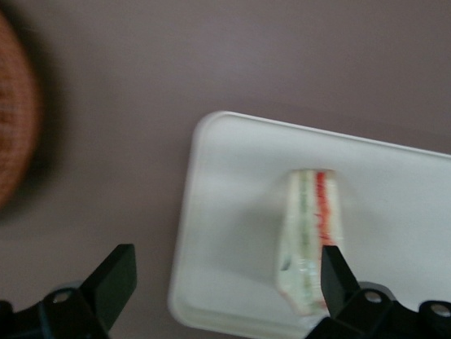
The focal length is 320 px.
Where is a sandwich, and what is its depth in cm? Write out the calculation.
Pixel: (308, 233)
Opposite edges: (299, 313), (320, 170)
Size in the image = sqrt((320 - 299)^2 + (313 - 170)^2) = 145 px
Real size ≈ 14.1 cm
Distance from the camera = focal length * real size / size in the image = 320 * 14.1 / 145 = 31.1 cm
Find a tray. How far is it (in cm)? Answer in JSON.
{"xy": [399, 184], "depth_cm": 35.7}
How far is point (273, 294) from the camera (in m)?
0.382
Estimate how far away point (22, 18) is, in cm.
34.1
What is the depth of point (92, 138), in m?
0.359
